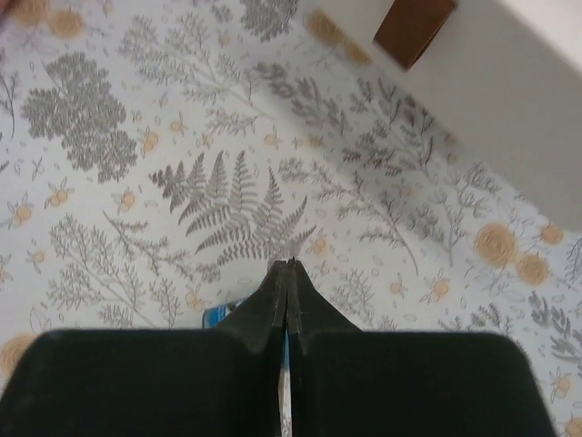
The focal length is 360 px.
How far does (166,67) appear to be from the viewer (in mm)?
336

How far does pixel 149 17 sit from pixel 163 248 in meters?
0.223

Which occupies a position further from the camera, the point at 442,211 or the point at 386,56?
the point at 442,211

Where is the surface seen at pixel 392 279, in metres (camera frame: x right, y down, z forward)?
(0.091, 0.052, 0.323)

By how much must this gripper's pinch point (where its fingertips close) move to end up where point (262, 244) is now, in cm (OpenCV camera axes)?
(-2.5, 0.1, 17.3)

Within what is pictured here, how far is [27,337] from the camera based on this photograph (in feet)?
1.014

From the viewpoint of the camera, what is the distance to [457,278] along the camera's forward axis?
1.064ft

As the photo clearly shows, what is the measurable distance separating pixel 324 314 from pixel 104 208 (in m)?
0.295

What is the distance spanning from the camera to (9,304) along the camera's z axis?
0.311m

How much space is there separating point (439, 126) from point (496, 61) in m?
0.223

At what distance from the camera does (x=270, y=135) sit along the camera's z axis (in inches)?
13.08

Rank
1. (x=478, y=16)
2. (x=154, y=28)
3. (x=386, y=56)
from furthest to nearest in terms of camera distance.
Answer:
(x=154, y=28)
(x=386, y=56)
(x=478, y=16)

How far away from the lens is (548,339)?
0.321 meters

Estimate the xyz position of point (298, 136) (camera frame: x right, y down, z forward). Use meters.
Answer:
(0.007, -0.080, 0.333)

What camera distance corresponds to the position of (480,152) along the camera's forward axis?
6.92 inches

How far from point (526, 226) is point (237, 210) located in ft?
0.883

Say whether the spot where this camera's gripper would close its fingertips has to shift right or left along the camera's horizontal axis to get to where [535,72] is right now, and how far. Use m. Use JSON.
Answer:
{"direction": "right", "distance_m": 0.084}

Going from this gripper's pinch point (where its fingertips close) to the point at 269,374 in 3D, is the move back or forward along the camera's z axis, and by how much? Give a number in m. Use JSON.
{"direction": "back", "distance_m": 0.102}

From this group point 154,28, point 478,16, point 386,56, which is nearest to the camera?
point 478,16

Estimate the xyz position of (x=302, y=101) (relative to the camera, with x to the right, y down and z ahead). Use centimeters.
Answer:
(1.0, -11.4, 33.6)

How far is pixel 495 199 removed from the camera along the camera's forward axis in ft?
1.090

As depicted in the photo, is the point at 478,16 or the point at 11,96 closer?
the point at 478,16

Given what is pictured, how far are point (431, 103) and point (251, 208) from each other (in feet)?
0.625

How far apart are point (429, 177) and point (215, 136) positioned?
203 millimetres

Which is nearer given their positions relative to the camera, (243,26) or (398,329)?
(398,329)

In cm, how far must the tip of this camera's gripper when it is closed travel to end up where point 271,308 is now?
5.7

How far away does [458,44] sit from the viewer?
0.437 ft
